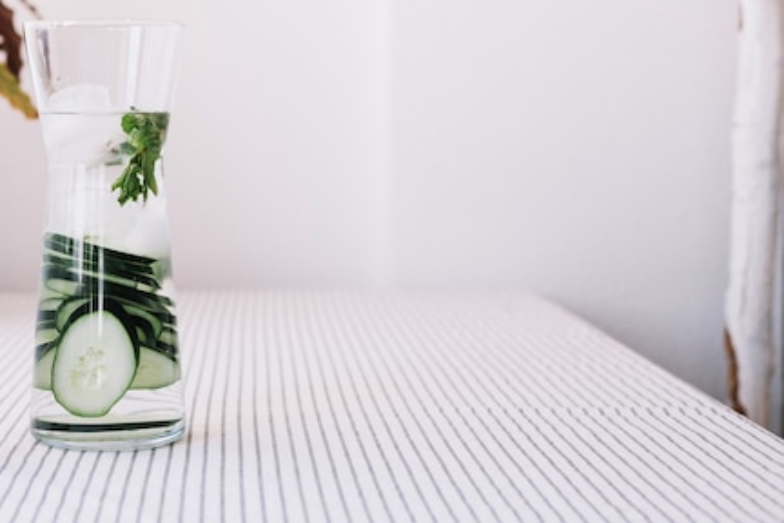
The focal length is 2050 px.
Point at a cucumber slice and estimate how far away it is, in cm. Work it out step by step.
Location: (93, 364)
Edges: (77, 414), (109, 313)
Span in the image = sqrt((109 - 77)^2 + (414 - 313)^2) = 106 px
Real span ≈ 6.1 cm
Depth = focal length * real span / span in the image = 2050 * 6.1 / 106 = 118.0 cm
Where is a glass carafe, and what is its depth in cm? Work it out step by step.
Location: (104, 236)
Edges: (100, 22), (107, 447)
Span in the image = sqrt((107 - 100)^2 + (447 - 22)^2) = 425 px
Real span ≈ 24.5 cm
Depth = focal length * real span / span in the image = 2050 * 24.5 / 425 = 118.2 cm
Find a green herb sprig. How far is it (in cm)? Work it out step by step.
Location: (140, 155)
Edges: (131, 200), (149, 113)
Span in the image = sqrt((149 - 131)^2 + (200 - 113)^2) = 89 px
Real span ≈ 5.1 cm
Depth = focal length * real span / span in the image = 2050 * 5.1 / 89 = 117.5 cm
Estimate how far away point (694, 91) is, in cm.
208.9
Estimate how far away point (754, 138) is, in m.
1.91
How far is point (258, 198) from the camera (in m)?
2.14
